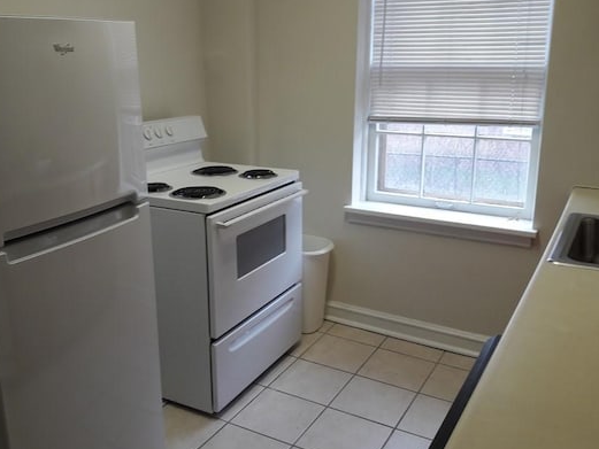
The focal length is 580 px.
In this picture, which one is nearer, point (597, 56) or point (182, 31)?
point (597, 56)

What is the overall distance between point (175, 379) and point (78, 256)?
1.05 m

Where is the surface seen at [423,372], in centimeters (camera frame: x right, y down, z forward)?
(59, 71, 280)

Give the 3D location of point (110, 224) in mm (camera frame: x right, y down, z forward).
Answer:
(-565, 0, 1707)

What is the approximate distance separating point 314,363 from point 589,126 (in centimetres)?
164

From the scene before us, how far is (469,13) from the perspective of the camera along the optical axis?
104 inches

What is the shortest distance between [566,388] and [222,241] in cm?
144

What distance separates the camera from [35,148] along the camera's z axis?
1.41 metres

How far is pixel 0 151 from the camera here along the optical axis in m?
1.33

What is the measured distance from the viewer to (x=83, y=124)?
5.05ft

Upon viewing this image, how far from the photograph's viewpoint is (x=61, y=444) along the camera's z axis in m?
1.62

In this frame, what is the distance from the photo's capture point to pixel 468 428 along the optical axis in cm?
91

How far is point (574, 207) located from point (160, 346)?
5.68 feet

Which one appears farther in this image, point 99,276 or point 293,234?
point 293,234

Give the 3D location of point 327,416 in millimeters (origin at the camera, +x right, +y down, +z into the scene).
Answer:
(115, 805, 2450)

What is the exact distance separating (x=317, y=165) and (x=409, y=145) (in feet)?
1.63

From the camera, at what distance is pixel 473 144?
111 inches

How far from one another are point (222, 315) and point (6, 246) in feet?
3.40

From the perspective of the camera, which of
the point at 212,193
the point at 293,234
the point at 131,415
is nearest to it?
the point at 131,415

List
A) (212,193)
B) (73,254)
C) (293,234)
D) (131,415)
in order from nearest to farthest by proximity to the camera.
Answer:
1. (73,254)
2. (131,415)
3. (212,193)
4. (293,234)

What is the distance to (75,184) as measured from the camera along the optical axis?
1.54 meters

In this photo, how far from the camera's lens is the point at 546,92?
2502mm

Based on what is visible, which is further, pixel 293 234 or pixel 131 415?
pixel 293 234
